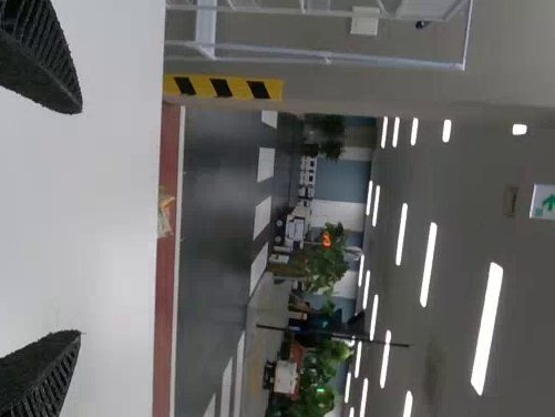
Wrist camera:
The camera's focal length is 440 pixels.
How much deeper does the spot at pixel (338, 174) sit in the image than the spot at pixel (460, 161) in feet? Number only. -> 19.6
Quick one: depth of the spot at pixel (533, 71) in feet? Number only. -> 6.5
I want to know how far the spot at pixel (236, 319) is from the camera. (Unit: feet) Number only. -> 19.6
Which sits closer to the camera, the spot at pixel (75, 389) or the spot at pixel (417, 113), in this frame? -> spot at pixel (75, 389)
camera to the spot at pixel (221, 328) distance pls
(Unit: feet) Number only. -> 16.5
